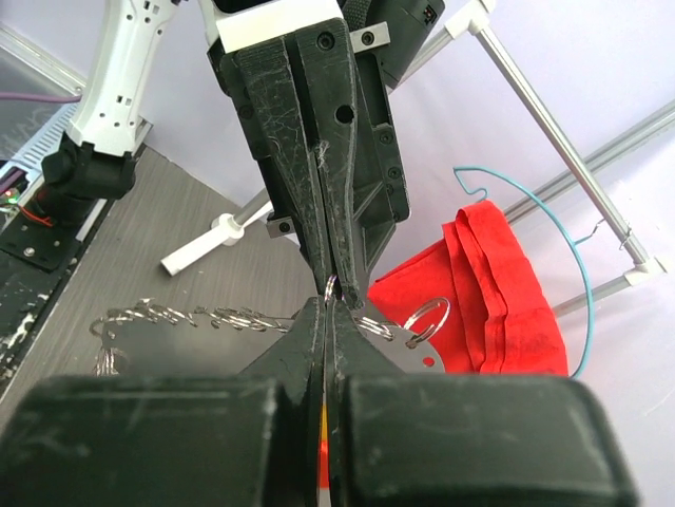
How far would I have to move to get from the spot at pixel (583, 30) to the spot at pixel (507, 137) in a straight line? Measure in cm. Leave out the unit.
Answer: 21.5
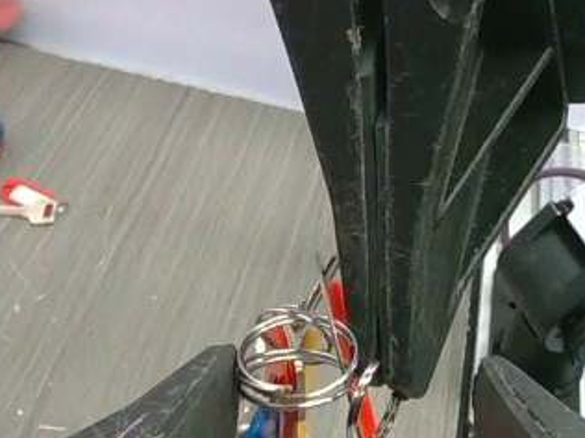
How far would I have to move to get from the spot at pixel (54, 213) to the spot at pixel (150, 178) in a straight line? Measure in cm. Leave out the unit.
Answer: 8.5
